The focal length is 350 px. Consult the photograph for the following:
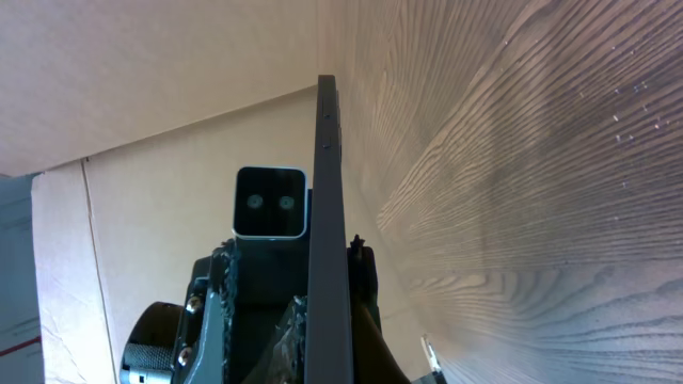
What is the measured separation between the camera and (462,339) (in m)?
0.57

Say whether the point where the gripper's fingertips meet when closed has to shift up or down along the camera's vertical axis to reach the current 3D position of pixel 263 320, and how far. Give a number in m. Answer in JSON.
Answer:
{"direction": "down", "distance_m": 0.028}

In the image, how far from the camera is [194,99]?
790 millimetres

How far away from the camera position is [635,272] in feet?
0.68

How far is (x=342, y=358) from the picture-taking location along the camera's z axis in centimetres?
6.2

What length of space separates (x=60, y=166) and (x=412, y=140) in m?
0.97

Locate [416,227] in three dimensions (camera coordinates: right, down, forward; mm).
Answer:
(131, 62, 578)

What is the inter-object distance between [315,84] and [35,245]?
32.76 inches

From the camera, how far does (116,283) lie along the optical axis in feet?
2.83

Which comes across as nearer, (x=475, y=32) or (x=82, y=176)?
(x=475, y=32)

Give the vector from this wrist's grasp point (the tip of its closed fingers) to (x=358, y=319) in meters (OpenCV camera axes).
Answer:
(0.005, -0.006, -0.017)

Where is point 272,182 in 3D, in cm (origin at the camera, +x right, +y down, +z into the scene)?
(-3.7, -0.4, 19.5)

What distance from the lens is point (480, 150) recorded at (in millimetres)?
314

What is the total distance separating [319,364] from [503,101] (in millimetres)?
257

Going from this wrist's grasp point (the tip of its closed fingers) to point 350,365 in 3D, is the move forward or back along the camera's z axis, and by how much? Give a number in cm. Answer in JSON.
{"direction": "back", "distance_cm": 3.5}

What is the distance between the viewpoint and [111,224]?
90.4cm

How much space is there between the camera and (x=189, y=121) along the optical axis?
862mm

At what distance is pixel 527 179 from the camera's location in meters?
0.27

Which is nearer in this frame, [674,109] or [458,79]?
[674,109]

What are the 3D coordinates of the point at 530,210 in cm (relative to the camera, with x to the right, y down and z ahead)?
(15.6, 1.6, 27.9)

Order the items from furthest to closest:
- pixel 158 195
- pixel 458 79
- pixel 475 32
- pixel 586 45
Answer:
pixel 158 195 > pixel 458 79 > pixel 475 32 > pixel 586 45

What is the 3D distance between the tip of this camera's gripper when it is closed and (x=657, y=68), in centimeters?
18.2

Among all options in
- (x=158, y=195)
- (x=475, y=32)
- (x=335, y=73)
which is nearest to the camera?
(x=475, y=32)

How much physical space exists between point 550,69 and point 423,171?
0.26 meters

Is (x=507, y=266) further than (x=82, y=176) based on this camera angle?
No

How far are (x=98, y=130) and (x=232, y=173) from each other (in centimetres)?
31.5

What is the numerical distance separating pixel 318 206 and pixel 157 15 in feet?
2.00
